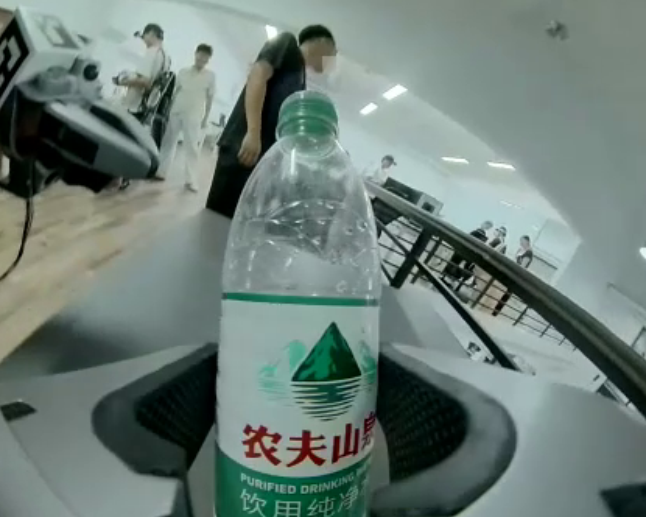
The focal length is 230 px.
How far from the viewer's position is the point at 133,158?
13.1 centimetres

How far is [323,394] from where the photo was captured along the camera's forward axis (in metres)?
0.081

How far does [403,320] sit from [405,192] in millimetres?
3109

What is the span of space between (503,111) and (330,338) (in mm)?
3600

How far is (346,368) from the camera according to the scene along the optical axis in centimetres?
8.6

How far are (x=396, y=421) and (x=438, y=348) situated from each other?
22.06 inches

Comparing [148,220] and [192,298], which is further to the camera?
[148,220]

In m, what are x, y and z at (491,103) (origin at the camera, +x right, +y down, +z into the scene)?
(2.100, -1.781, 2.212)

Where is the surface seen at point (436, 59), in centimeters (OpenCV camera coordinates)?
(133.9, -213.9, 198.5)

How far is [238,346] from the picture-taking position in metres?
0.086

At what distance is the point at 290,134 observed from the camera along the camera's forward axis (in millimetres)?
106

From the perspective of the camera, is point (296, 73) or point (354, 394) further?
point (296, 73)

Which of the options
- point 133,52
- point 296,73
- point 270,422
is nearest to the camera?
point 270,422

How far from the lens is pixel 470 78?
6.764 feet

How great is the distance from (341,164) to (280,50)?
1.256 metres

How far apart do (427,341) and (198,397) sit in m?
0.593

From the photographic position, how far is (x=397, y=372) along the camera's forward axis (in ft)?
0.312

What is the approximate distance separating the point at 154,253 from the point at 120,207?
188.3 cm

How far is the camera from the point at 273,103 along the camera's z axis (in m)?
0.998

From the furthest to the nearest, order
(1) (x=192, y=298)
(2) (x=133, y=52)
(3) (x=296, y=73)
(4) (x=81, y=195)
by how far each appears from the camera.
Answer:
(2) (x=133, y=52), (4) (x=81, y=195), (3) (x=296, y=73), (1) (x=192, y=298)

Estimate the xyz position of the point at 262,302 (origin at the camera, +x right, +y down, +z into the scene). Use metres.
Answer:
(-0.022, 0.017, 0.085)

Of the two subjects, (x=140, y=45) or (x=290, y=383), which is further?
(x=140, y=45)

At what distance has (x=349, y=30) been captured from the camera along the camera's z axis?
184.0cm
